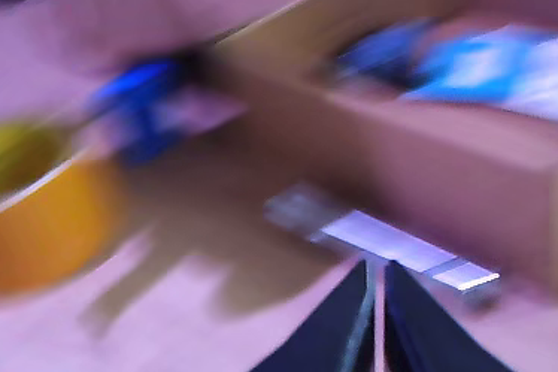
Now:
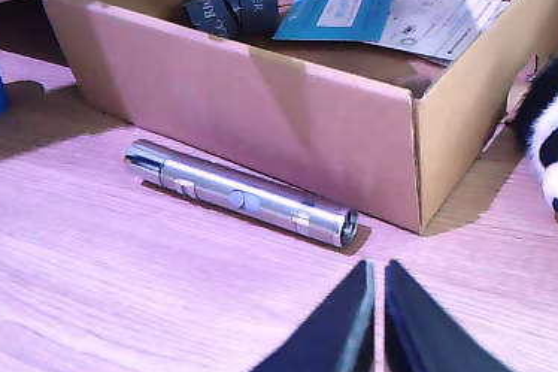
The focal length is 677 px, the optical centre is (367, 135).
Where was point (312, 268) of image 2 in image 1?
hidden
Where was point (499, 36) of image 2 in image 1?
out of view
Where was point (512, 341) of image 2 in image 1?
out of view
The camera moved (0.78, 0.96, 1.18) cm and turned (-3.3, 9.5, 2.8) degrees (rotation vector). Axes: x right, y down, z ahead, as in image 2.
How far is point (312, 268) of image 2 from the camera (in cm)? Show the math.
Same point in image 1: hidden, so can't triangulate
Depth by eye ≈ 26.3 cm
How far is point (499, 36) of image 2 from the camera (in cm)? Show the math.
Same point in image 1: out of view, so can't triangulate
Depth by eye ≈ 27.9 cm
